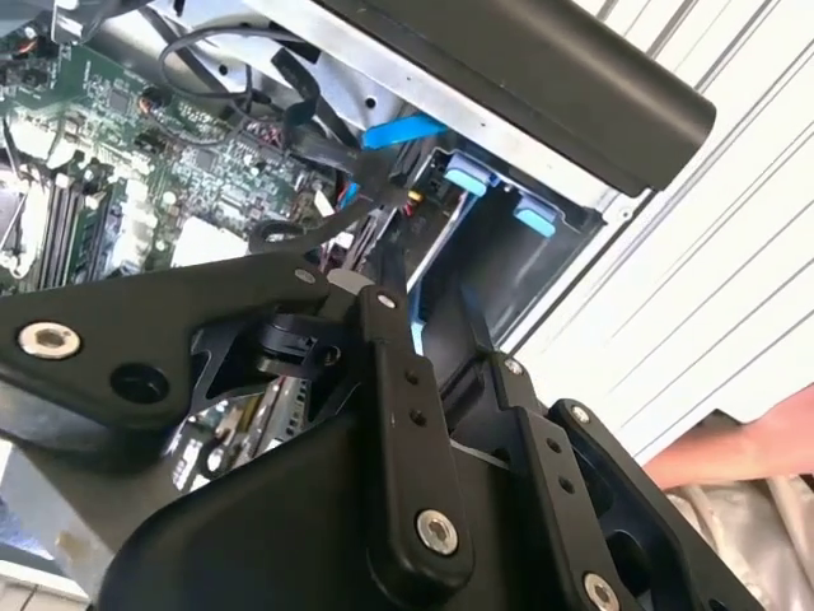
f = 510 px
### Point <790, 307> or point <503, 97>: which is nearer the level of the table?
point <790, 307>

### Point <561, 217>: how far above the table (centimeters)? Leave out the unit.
14.7

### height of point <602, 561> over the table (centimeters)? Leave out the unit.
29.3

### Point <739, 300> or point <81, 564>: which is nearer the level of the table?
point <739, 300>

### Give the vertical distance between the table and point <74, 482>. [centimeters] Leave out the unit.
29.7

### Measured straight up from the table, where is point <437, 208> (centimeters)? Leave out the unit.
14.4

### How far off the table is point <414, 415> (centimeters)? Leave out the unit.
27.4

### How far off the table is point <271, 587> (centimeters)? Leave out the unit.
30.6

